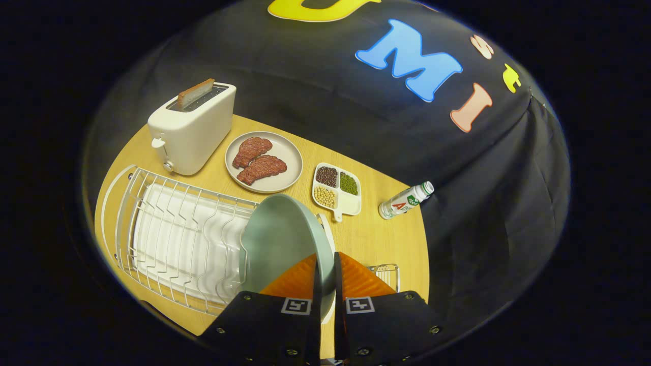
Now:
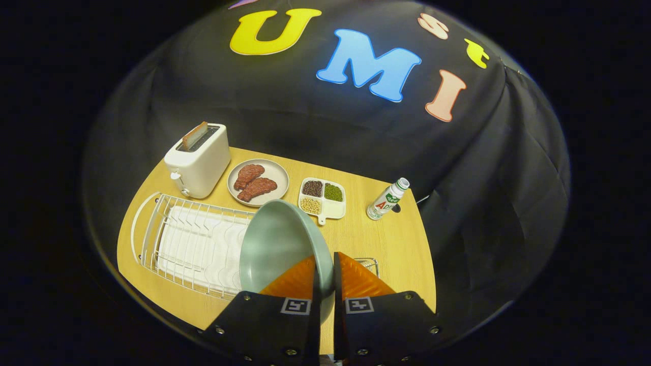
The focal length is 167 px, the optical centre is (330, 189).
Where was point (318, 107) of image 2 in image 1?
[348, 87]
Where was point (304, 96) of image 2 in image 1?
[337, 73]
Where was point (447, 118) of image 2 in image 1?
[467, 128]
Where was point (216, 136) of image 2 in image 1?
[221, 97]
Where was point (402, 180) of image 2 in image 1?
[428, 184]
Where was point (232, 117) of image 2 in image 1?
[246, 81]
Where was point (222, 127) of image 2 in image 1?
[231, 88]
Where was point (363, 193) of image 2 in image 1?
[376, 189]
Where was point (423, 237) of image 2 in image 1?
[425, 240]
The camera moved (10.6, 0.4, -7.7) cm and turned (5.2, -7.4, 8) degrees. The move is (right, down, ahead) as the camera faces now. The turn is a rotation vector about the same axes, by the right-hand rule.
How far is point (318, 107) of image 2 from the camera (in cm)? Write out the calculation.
Match in image 1: (348, 87)
Lens distortion: too large to triangulate
Depth by eye ≈ 52.8 cm
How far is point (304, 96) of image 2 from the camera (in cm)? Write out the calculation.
Match in image 1: (337, 73)
Lens distortion: too large to triangulate
Depth by eye ≈ 48.9 cm
